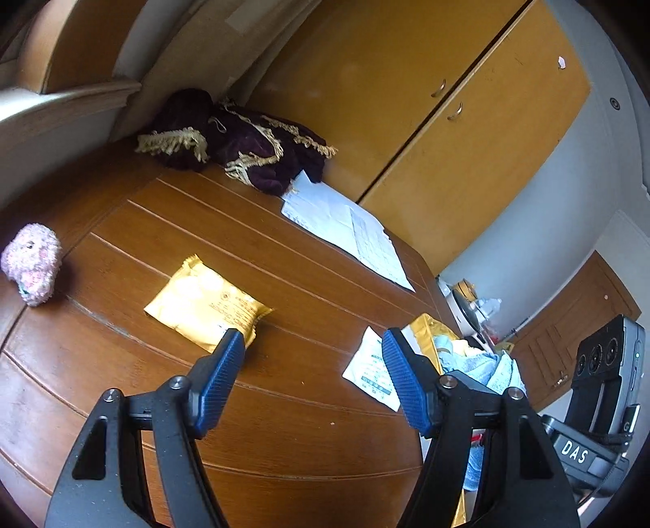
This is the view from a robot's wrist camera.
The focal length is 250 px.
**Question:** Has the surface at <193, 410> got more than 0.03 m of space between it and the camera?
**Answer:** yes

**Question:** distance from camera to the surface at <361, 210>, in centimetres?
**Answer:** It's about 63.5 cm away.

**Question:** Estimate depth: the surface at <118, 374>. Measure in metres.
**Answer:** That's 0.108 m.

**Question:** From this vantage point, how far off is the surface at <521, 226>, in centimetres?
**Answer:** Maybe 128.2 cm.

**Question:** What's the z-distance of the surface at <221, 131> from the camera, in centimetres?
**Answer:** Approximately 33.9 cm.

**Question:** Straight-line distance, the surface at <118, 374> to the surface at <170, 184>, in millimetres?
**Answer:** About 230 mm.

